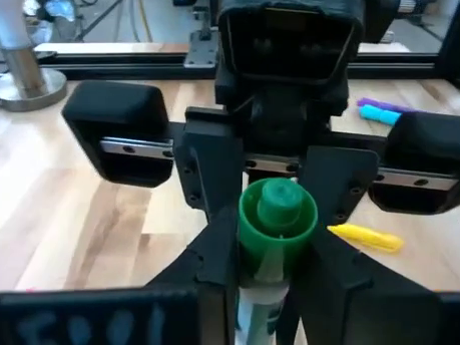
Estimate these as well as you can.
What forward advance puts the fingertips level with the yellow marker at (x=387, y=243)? About 145 mm.
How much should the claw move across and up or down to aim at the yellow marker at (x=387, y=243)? Right 119 mm; down 102 mm.
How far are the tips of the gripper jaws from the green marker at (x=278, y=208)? About 34 mm.
